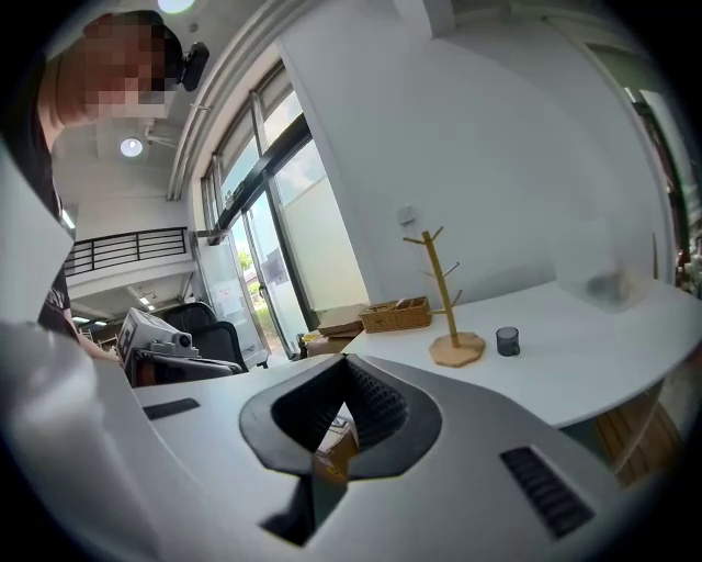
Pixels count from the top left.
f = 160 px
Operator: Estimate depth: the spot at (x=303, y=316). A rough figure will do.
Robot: About 189 cm
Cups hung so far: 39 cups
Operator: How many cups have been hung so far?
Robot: So far, 39 cups have been hung.
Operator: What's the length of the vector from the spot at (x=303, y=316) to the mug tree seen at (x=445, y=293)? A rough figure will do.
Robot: About 175 cm
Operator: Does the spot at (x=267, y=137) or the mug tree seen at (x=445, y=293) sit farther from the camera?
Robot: The spot at (x=267, y=137)
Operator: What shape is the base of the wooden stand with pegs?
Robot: Octagonal, with flat edges
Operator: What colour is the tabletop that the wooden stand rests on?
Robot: White
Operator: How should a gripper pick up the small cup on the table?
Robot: Grip its sides gently, keeping it upright
